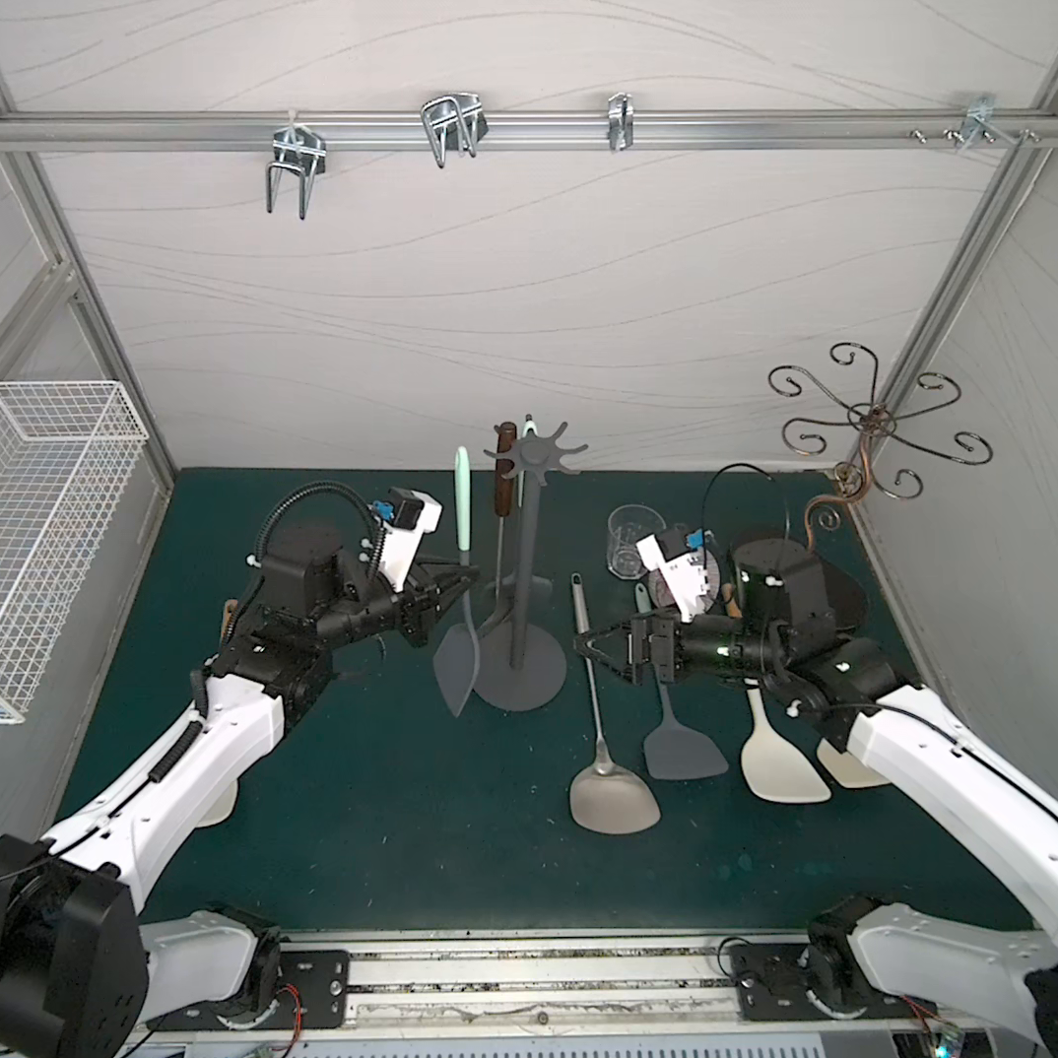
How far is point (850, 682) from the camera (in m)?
0.56
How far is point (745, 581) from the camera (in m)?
0.62
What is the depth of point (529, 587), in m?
0.85
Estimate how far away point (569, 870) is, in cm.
83.0
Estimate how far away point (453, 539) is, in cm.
72.9
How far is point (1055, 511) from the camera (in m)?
0.84
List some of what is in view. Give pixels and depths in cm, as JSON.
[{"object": "grey turner mint handle", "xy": [674, 752], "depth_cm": 89.9}, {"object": "steel turner metal handle", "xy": [601, 789], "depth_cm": 88.5}, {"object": "cream spatula wooden handle", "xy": [775, 768], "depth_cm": 88.3}, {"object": "dark brown handled utensil", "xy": [504, 430], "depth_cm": 70.8}, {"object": "grey utensil rack stand", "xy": [503, 654], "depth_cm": 99.4}, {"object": "bronze scroll hook stand", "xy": [880, 423], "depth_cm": 85.3}]
